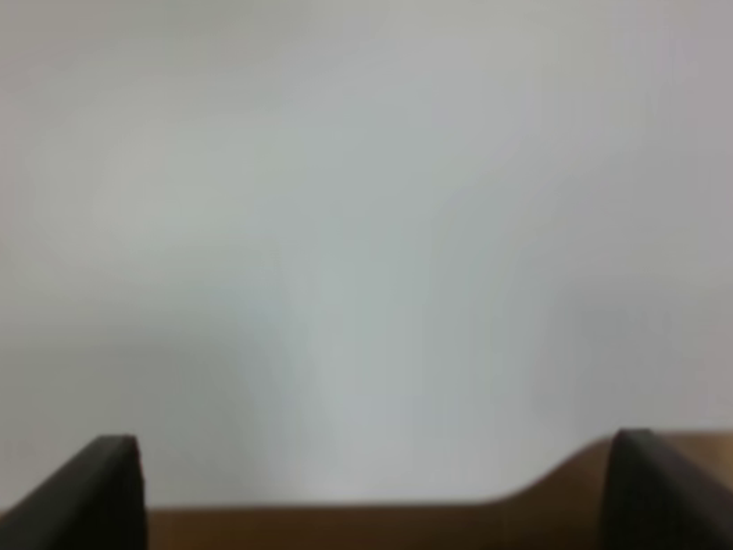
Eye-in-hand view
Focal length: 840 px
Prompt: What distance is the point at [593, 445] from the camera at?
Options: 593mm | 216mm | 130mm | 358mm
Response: 358mm

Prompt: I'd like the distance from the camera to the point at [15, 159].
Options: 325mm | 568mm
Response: 325mm

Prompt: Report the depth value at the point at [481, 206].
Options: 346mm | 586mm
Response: 346mm

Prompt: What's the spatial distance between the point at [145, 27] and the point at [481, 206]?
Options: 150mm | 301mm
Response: 150mm

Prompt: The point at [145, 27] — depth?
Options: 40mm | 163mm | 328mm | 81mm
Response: 328mm

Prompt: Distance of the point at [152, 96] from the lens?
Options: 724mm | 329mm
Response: 329mm

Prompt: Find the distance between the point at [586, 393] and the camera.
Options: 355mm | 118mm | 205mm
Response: 355mm

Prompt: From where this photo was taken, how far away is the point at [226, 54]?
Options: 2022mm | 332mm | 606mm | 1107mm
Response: 332mm

